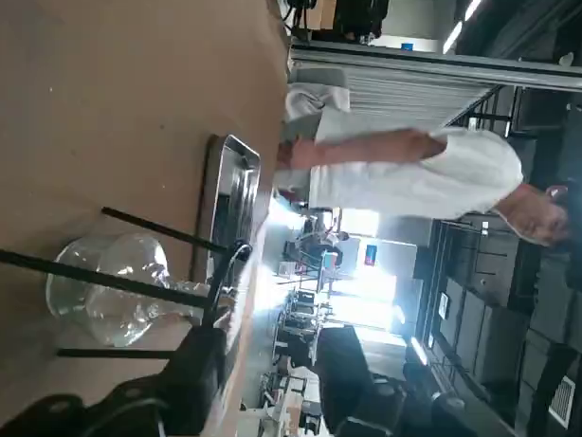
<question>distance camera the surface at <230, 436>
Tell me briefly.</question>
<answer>Roughly 83.0 cm from the viewpoint.</answer>
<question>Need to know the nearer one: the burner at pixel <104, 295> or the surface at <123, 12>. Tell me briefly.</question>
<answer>The burner at pixel <104, 295>.</answer>
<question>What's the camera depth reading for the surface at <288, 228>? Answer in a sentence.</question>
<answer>The depth is 592.8 cm.</answer>
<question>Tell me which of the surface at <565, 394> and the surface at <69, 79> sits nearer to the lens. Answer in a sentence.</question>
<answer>The nearer one is the surface at <69, 79>.</answer>
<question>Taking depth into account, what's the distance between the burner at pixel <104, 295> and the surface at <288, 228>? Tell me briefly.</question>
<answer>About 569.6 cm.</answer>
